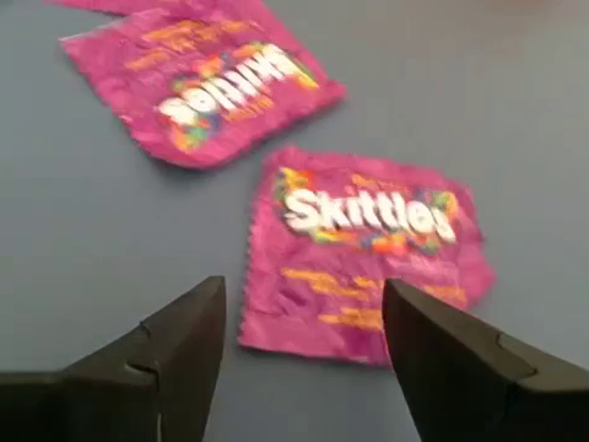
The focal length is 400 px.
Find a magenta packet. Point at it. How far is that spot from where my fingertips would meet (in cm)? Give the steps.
Where the fingertips would meet: at (310, 290), depth ~ 10.9 cm
Magenta packet: at (365, 220), depth ~ 13.2 cm
Forward = object depth - fingertip depth = 13.2 - 10.9 = 2.3 cm
Right of the fingertips ~ 2.1 cm
Down from the fingertips ~ -1.9 cm
Distance = sqrt(forward**2 + right**2 + down**2) = sqrt(2.3**2 + 2.1**2 + (-1.9)**2) = 3.6 cm
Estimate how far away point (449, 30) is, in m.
0.200
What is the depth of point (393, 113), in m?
0.164
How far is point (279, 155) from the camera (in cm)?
14.2
